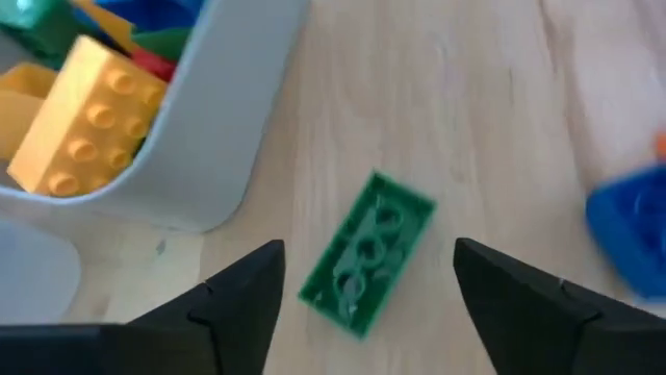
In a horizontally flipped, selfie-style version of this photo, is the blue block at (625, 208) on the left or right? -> left
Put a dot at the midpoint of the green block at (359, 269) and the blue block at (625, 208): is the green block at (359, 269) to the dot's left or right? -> left
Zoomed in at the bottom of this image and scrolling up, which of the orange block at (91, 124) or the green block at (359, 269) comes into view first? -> the green block
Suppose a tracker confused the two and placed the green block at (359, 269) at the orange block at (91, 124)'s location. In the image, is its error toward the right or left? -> left
